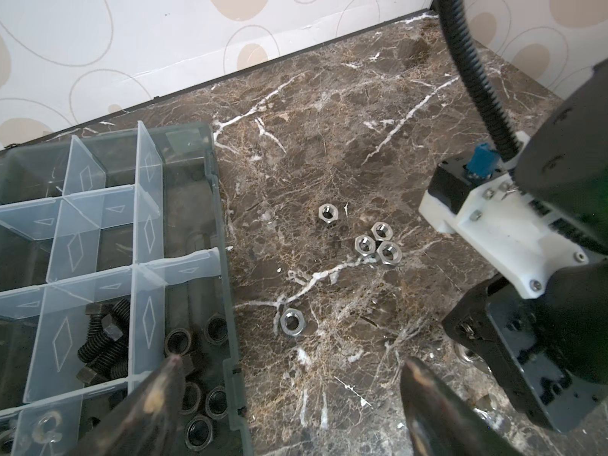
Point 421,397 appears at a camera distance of 8.1 cm.
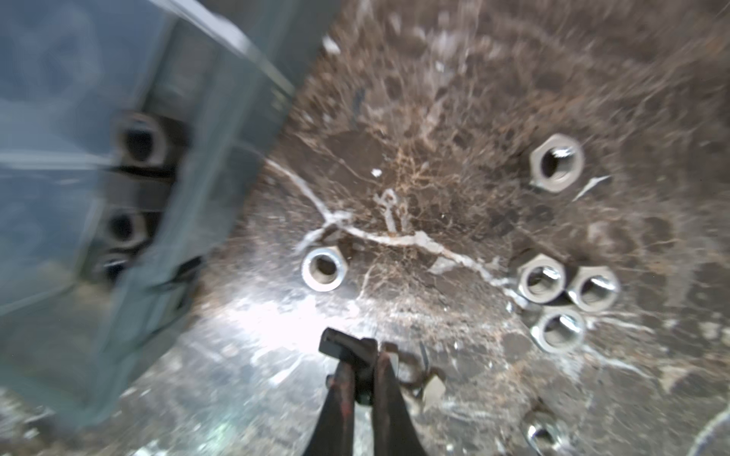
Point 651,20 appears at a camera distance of 10.9 cm.
